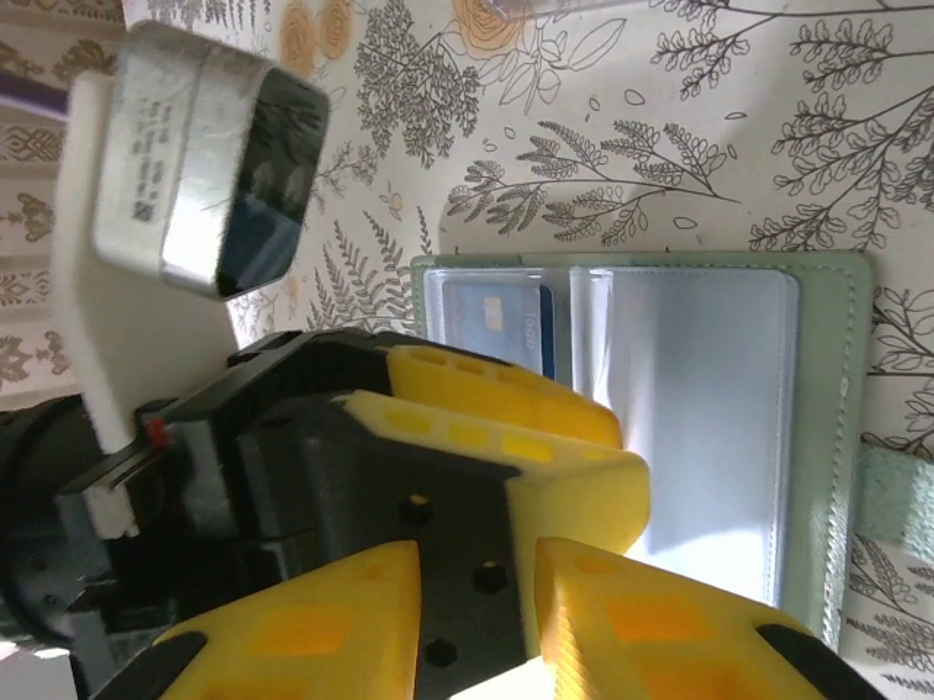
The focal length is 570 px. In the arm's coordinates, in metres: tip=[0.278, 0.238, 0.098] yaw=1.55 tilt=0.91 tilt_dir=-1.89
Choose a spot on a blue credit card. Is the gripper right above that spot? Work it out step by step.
Blue credit card: pixel (496, 314)
Going straight down, the gripper lands at: (494, 558)
Offset right in the picture ≈ -0.078 m
Offset up in the picture ≈ 0.026 m
Picture right, in the arm's axes = (cos(yaw), sin(yaw)) = (cos(1.55), sin(1.55)) = (0.021, 1.000)
Picture up, in the arm's axes = (-sin(yaw), cos(yaw)) = (-1.000, 0.021)
Move = offset right × picture right + offset up × picture up = -0.078 × (0.021, 1.000) + 0.026 × (-1.000, 0.021) = (-0.028, -0.077) m
Goal = tip + move = (0.278, 0.238) + (-0.028, -0.077) = (0.250, 0.161) m
Distance to move = √((-0.028)² + (-0.077)²) = 0.082 m
Lined up (within 0.02 m)? 0.082 ≥ 0.02, so no
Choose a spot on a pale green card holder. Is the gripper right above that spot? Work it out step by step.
Pale green card holder: pixel (839, 365)
Going straight down, the gripper lands at: (494, 558)
Offset right in the picture ≈ 0.024 m
Offset up in the picture ≈ 0.026 m
Picture right, in the arm's axes = (cos(yaw), sin(yaw)) = (cos(1.55), sin(1.55)) = (0.021, 1.000)
Picture up, in the arm's axes = (-sin(yaw), cos(yaw)) = (-1.000, 0.021)
Move = offset right × picture right + offset up × picture up = 0.024 × (0.021, 1.000) + 0.026 × (-1.000, 0.021) = (-0.025, 0.025) m
Goal = tip + move = (0.278, 0.238) + (-0.025, 0.025) = (0.253, 0.263) m
Distance to move = √((-0.025)² + 0.025²) = 0.035 m
Lined up (within 0.02 m)? 0.035 ≥ 0.02, so no
